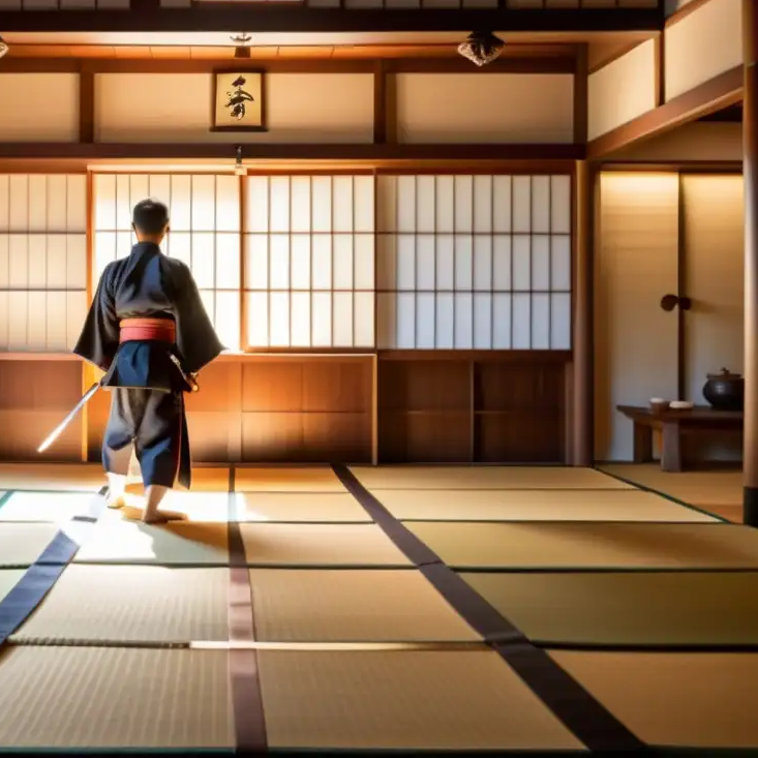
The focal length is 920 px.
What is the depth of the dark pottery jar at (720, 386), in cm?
575.0
